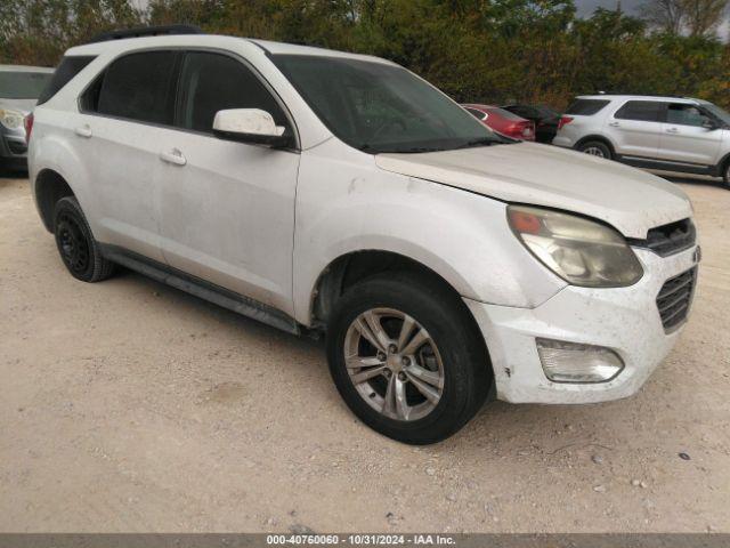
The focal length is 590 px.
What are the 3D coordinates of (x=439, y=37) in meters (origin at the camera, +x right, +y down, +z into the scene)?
(2.02, -6.41, 16.12)

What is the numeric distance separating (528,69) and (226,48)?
2075cm

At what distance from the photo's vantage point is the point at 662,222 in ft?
7.92

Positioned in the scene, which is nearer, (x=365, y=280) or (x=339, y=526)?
(x=339, y=526)

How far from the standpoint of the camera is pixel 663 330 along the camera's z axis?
234 cm

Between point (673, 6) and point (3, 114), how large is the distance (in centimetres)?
3568

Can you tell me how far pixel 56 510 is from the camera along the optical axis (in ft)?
7.20

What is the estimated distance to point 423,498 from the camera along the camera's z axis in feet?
7.66

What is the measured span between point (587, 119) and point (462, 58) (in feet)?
21.4

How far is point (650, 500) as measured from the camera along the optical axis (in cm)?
235

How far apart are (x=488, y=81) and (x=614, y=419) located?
57.3ft

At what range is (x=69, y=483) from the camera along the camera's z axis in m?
2.34

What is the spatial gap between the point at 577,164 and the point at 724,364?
5.23 ft

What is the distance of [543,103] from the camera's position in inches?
835

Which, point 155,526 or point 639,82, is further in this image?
point 639,82

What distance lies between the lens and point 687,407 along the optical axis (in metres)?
3.02

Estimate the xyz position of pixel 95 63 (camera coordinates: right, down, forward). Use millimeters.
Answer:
(-1826, -1424, 4027)

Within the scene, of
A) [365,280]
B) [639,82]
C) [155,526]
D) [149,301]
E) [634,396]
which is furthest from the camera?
[639,82]

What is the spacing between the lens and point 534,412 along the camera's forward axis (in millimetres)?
2975

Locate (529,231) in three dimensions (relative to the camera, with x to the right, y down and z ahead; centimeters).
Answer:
(61, -16, 221)

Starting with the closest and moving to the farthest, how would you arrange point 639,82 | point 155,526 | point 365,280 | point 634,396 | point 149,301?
1. point 155,526
2. point 365,280
3. point 634,396
4. point 149,301
5. point 639,82

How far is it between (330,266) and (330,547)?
46.1 inches

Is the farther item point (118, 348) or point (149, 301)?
point (149, 301)
